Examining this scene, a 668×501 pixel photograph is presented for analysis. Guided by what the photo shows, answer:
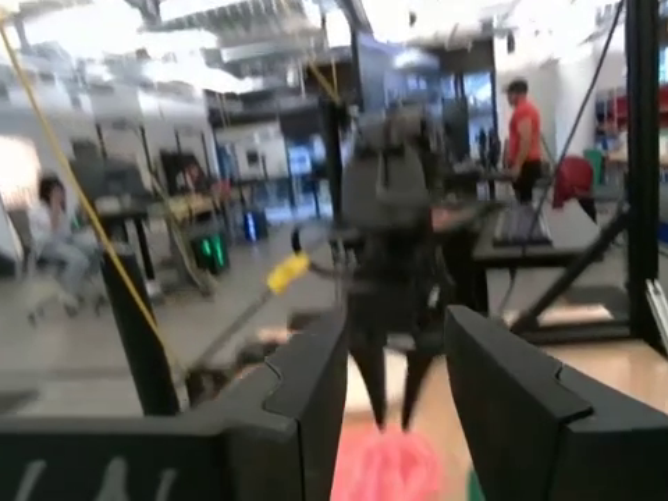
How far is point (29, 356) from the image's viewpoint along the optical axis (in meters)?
3.38

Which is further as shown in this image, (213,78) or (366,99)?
(213,78)

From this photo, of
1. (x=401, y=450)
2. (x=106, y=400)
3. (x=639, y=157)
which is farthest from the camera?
(x=106, y=400)

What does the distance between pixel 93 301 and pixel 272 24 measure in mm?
3090

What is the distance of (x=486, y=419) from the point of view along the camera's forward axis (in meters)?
0.08

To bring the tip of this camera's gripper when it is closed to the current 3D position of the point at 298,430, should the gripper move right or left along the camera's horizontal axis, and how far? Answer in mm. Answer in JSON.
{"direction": "left", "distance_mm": 20}

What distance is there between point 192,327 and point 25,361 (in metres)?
1.17

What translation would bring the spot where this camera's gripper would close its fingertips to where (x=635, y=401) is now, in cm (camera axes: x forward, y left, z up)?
(-5.0, -2.5, 0.0)

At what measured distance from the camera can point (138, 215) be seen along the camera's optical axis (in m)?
4.09

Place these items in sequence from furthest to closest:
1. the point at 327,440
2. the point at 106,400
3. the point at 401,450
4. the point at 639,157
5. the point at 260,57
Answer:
1. the point at 260,57
2. the point at 106,400
3. the point at 639,157
4. the point at 401,450
5. the point at 327,440

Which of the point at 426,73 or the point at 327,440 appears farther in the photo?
the point at 426,73

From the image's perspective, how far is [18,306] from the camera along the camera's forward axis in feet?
15.58

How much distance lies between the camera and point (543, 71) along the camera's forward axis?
191.52 inches

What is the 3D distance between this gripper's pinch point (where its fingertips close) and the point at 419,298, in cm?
23.7

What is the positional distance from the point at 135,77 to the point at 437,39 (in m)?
3.48

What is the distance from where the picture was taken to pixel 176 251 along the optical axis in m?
4.40

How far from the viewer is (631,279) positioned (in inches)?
28.99

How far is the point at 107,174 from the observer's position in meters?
3.97

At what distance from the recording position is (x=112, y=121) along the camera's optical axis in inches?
205.21

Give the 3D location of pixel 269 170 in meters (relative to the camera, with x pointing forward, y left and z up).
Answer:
(5.652, 0.795, 0.992)

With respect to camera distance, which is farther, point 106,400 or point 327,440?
point 106,400

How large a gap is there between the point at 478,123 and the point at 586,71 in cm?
125.8

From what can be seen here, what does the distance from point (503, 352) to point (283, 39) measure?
5.39 meters

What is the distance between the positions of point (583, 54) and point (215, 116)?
4.29m

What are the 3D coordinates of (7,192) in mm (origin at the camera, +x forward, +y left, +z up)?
(5395, 3787, 671)

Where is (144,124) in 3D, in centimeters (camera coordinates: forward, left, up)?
(540.3, 222.4, 148.0)

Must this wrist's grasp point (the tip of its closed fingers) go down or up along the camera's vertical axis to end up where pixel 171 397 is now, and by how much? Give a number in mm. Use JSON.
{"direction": "down", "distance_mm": 548}
